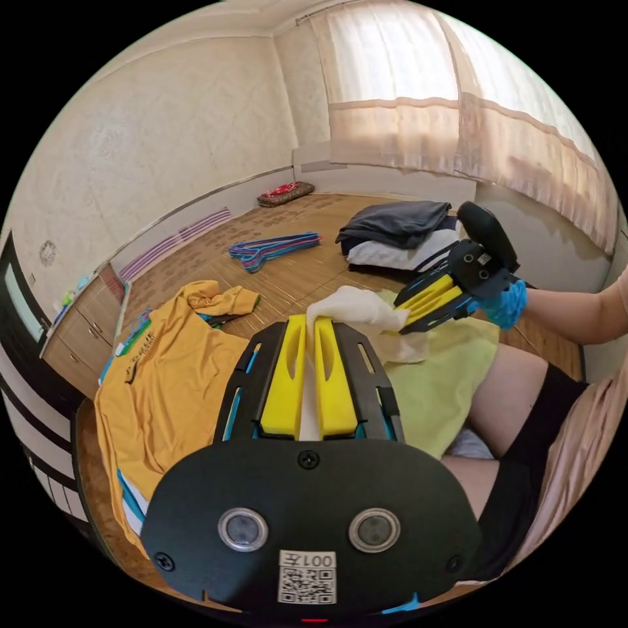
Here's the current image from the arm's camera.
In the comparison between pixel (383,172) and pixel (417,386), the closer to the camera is pixel (417,386).
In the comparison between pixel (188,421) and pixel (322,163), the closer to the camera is pixel (188,421).
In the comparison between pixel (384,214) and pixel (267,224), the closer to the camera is pixel (384,214).
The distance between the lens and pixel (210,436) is 26.4 centimeters.
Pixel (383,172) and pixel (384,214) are 125.3 centimeters apart.
